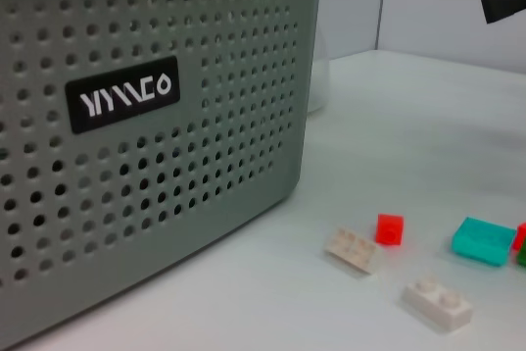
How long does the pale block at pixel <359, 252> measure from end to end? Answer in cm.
~3.2 cm
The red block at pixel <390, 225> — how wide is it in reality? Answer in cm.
~1.5 cm
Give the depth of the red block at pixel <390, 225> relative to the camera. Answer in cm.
~36.0 cm
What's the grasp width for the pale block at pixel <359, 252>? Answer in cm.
~1.7 cm
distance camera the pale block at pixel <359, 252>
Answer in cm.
~33.3 cm
